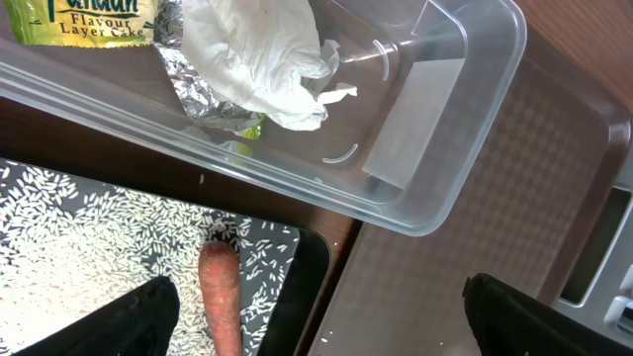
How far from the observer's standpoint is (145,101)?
0.195 metres

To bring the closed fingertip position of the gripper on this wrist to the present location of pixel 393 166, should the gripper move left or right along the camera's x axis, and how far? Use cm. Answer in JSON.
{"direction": "right", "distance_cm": 5.2}

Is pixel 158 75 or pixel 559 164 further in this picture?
pixel 559 164

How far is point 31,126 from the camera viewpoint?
18.2cm

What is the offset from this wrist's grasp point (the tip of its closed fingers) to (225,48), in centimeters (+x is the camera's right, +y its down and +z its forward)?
(-4.5, -9.7, 6.2)

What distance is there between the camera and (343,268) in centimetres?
28.2

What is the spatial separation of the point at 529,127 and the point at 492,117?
18.7cm

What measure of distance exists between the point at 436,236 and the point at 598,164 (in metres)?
0.234

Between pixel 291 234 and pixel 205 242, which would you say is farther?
pixel 291 234

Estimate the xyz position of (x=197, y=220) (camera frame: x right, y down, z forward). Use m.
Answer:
(-0.085, 0.029, 0.225)

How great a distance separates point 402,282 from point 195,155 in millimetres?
248

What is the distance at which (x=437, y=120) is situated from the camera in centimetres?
20.1

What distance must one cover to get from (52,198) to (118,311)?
0.555 feet

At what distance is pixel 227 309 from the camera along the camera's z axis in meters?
0.222

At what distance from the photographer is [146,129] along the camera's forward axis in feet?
0.394

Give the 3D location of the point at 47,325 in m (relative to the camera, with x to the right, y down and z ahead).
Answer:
(-0.176, 0.095, 0.206)

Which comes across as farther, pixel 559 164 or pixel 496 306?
pixel 559 164

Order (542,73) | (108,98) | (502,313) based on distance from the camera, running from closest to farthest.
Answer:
1. (502,313)
2. (108,98)
3. (542,73)

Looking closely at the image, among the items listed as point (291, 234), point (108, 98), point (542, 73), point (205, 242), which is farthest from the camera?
point (542, 73)

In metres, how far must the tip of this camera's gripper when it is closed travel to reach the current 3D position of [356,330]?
0.237

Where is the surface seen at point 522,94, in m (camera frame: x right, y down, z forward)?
(0.196, -0.081, 0.306)

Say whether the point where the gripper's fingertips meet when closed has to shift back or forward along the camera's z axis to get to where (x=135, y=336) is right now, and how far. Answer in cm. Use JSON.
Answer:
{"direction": "back", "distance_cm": 2.0}

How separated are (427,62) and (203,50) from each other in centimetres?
15.0

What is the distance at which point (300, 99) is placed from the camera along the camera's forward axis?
0.173 m

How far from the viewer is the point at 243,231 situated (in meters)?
0.239

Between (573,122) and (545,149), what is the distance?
45mm

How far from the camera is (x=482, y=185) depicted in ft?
1.033
